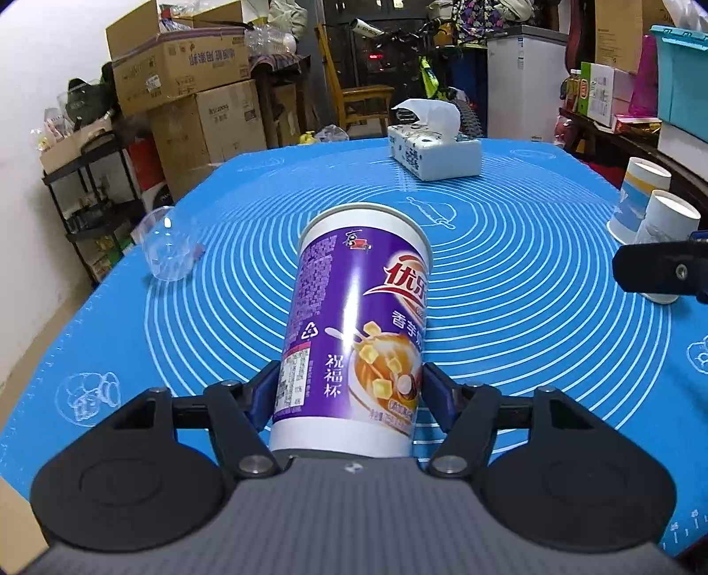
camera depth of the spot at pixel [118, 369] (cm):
18.0
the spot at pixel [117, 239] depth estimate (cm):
83.5
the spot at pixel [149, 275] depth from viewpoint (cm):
27.1
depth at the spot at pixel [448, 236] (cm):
26.7
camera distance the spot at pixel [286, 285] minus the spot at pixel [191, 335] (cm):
3.3
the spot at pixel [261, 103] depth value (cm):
111.6
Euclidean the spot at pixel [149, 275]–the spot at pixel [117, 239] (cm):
80.4
